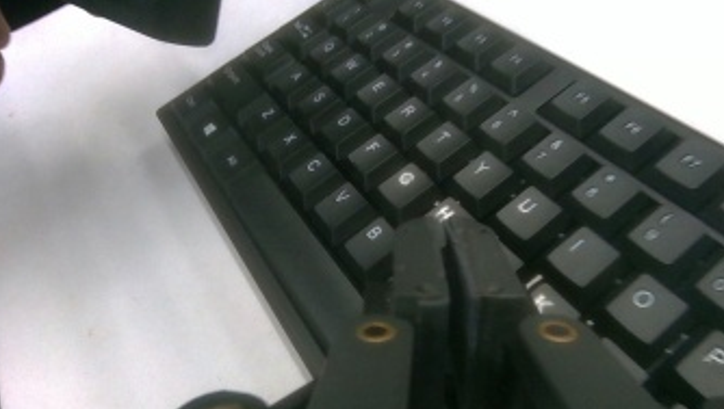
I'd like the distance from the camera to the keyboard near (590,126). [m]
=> 0.140 metres
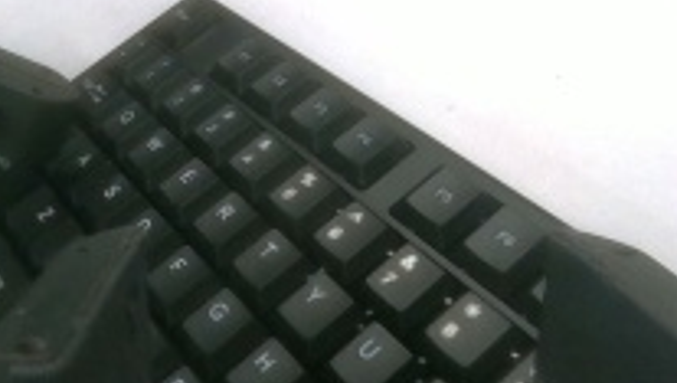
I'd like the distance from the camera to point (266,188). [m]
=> 0.191 metres
